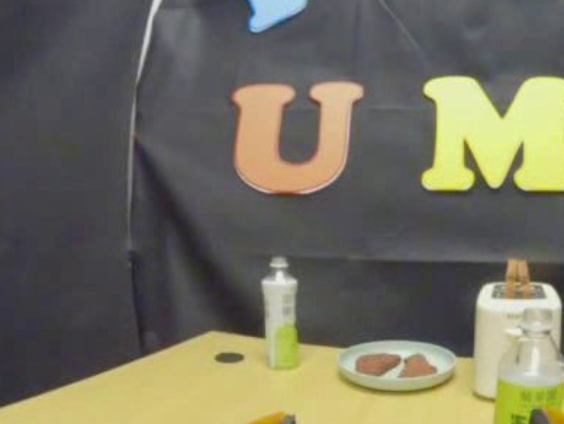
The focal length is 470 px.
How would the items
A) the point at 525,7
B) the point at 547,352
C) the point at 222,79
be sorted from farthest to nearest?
the point at 222,79, the point at 525,7, the point at 547,352

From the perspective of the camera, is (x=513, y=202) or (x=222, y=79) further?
(x=222, y=79)

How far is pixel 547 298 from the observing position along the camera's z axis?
59.3cm

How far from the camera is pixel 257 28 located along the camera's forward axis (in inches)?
42.61

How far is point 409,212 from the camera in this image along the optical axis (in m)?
0.929

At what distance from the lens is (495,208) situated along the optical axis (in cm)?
86.4

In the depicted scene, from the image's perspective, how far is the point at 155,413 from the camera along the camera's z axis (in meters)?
0.545

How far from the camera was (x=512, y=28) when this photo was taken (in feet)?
2.818

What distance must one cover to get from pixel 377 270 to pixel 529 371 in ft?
2.044

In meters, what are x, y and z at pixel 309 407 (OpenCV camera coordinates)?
(0.023, 0.297, 0.579)

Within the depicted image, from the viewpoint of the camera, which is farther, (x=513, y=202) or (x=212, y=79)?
(x=212, y=79)

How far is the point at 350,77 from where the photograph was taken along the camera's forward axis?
3.291 feet

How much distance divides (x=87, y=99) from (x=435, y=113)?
0.767 meters

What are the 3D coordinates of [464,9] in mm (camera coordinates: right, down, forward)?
(374, -534, 903)

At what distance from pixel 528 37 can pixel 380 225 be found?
578 millimetres

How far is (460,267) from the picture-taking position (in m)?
0.875

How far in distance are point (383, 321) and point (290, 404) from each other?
397 mm

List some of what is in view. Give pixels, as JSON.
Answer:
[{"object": "bottle", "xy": [525, 407]}]
